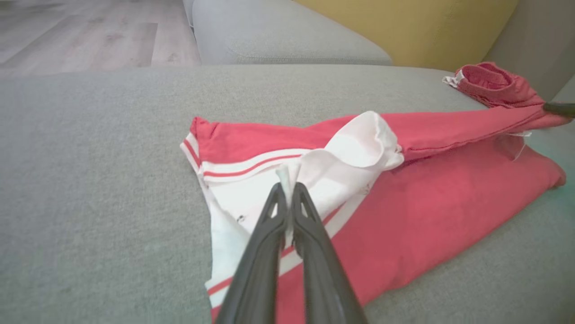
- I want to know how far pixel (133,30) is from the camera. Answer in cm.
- 160.2 cm
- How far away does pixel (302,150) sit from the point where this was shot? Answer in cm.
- 18.0 cm
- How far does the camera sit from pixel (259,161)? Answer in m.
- 0.172 m
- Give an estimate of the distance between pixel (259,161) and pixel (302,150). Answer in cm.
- 3.6 cm
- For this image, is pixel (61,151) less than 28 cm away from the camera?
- yes
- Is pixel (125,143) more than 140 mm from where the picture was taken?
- yes
